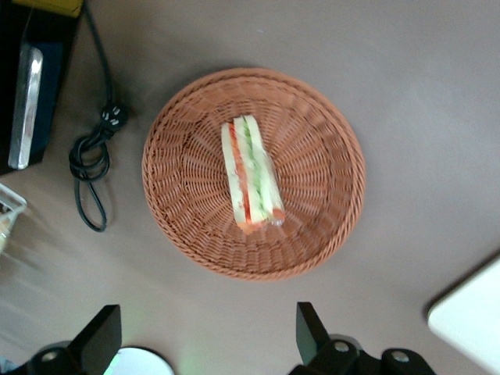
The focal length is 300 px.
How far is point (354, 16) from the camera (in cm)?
35.7
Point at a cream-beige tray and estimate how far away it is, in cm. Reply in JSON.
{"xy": [473, 317], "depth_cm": 48.1}
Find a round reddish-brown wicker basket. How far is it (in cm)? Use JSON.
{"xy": [312, 156], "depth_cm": 41.2}
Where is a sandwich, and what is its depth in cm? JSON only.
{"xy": [251, 183], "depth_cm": 34.7}
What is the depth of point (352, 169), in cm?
37.5
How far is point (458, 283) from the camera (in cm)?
46.6
